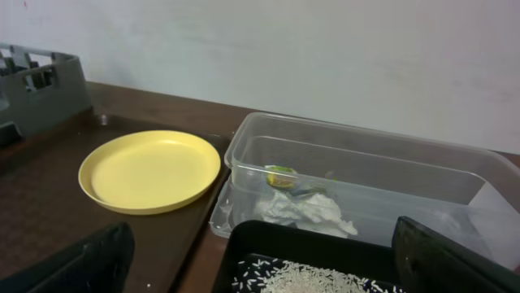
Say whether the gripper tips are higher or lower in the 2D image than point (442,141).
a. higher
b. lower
b. lower
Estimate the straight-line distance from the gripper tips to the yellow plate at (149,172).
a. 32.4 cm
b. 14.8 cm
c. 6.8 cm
a. 32.4 cm
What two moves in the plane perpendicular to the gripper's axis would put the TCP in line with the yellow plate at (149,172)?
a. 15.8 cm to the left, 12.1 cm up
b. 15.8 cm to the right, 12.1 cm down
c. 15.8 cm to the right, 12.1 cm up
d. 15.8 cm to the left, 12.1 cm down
d. 15.8 cm to the left, 12.1 cm down
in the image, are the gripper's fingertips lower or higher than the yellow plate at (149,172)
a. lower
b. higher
a. lower
